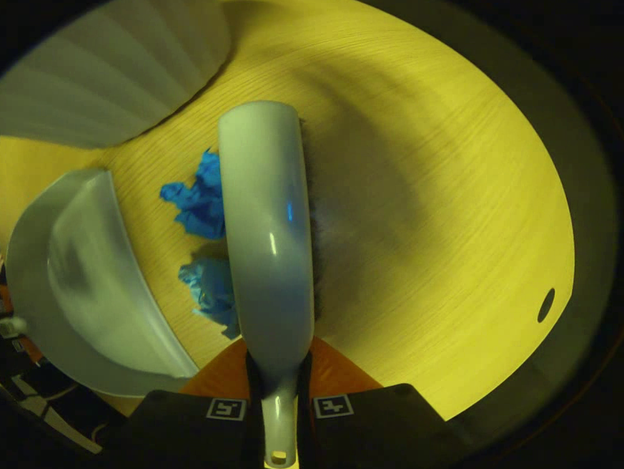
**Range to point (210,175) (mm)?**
108 millimeters

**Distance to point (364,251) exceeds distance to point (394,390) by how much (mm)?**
71 millimeters

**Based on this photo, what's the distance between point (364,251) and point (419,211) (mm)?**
45 millimeters

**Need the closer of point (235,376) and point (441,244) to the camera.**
Point (235,376)

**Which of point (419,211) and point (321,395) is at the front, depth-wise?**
Point (321,395)

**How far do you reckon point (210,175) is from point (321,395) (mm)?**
124 millimeters

